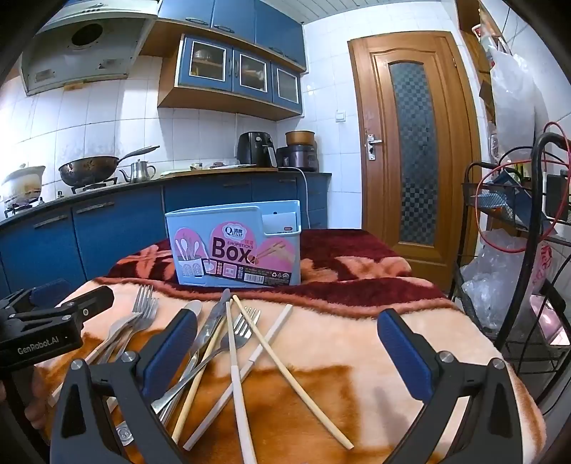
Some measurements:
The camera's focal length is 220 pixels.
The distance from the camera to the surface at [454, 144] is 94.8 centimetres.
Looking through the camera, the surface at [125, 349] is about 15.2 centimetres away.
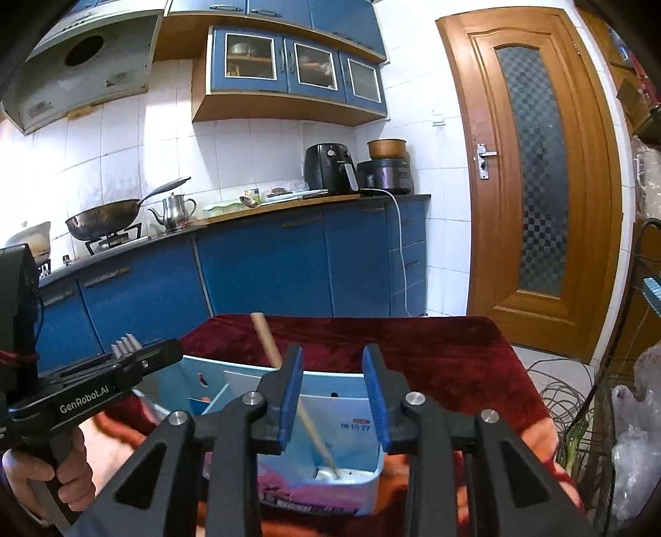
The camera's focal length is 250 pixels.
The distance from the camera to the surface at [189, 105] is 86.2 centimetres.
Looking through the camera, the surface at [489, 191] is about 98.8 centimetres away.
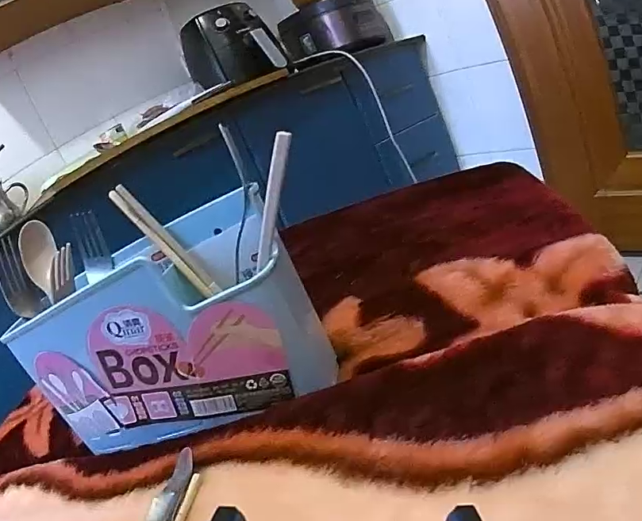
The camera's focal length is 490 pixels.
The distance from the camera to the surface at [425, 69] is 151.7 centimetres.
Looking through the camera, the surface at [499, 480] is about 15.2 centimetres away.
